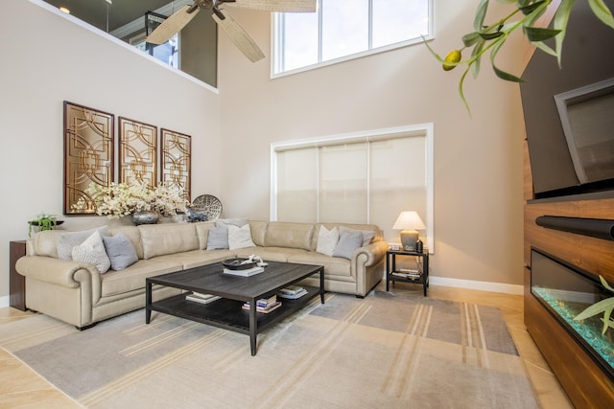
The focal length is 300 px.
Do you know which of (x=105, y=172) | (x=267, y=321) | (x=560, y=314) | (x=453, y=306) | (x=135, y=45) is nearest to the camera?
(x=560, y=314)

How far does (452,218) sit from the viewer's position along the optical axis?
3.96 meters

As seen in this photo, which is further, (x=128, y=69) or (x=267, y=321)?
(x=128, y=69)

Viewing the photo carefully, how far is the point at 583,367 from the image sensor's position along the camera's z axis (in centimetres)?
146

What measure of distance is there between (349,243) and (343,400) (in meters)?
2.14

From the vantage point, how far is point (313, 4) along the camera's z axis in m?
2.52

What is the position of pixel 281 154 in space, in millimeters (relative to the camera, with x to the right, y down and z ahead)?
(-453, -890, 5270)

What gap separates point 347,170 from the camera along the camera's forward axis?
469 centimetres

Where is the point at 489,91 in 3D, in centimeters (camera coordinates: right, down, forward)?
(231, -143, 374)

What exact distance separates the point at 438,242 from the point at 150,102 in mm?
4722

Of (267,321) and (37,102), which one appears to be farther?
(37,102)

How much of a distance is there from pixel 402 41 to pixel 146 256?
14.8 feet

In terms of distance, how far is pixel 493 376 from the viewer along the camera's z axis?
1880mm

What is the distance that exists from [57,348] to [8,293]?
158 cm

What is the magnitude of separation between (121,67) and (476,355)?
5.29 meters

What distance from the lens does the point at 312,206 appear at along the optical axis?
4.99 metres

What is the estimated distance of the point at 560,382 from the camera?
5.78 ft

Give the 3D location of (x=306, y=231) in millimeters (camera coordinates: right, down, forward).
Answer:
(-7, 400, 4395)

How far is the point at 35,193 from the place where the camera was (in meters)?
3.33

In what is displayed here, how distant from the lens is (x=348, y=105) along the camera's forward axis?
182 inches

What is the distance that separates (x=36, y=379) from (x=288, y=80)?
15.8 feet

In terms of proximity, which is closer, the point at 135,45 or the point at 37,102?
the point at 37,102

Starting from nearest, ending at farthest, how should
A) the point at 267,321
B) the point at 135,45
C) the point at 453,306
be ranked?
the point at 267,321 → the point at 453,306 → the point at 135,45
